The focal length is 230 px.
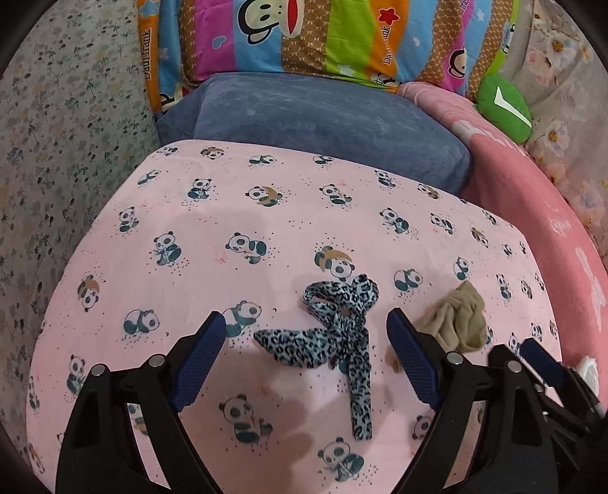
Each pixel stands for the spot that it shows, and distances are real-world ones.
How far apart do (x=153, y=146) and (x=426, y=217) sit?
64.0 centimetres

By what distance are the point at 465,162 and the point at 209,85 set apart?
2.434 ft

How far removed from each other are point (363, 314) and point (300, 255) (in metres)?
0.074

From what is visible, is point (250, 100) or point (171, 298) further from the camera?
point (250, 100)

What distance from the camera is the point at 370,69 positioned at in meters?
0.606

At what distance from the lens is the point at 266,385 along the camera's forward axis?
5.21 inches

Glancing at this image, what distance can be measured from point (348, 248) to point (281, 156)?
0.156 meters

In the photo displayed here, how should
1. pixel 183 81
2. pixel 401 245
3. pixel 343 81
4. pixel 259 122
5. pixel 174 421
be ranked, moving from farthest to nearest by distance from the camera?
pixel 343 81, pixel 183 81, pixel 259 122, pixel 401 245, pixel 174 421

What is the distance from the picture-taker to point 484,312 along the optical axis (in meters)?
0.188

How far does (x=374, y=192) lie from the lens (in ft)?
0.874

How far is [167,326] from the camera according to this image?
143mm

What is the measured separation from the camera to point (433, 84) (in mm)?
672

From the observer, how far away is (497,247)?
258mm

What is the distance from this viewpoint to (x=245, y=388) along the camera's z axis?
12.9 cm

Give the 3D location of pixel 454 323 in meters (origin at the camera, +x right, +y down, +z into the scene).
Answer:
(0.123, 0.063, 0.156)

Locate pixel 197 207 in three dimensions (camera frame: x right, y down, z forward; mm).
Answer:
(-108, -40, 216)

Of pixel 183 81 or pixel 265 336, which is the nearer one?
pixel 265 336

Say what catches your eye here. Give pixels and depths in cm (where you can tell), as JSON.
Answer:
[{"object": "striped monkey-print pillow", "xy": [323, 38]}, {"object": "leopard-print cloth strip", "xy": [334, 334], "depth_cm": 14.0}, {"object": "blue cushion", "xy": [323, 114], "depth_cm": 39.3}, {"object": "crumpled beige stocking", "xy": [455, 319], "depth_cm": 15.6}, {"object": "pink panda sheet", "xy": [266, 213], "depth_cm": 22.2}]
